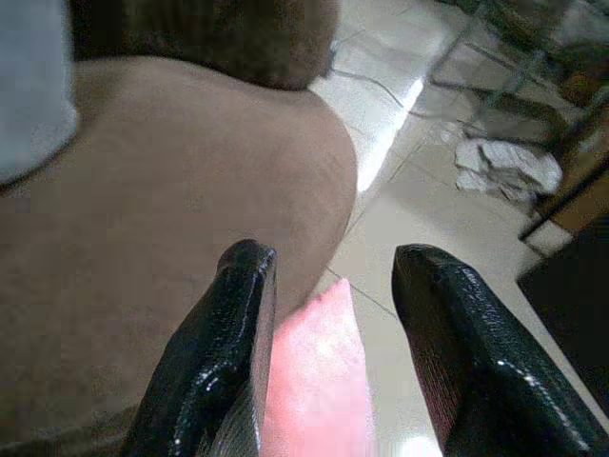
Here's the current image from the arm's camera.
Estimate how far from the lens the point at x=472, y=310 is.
6.5 cm
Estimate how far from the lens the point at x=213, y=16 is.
61.7 cm
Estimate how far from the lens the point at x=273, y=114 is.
60.8 cm
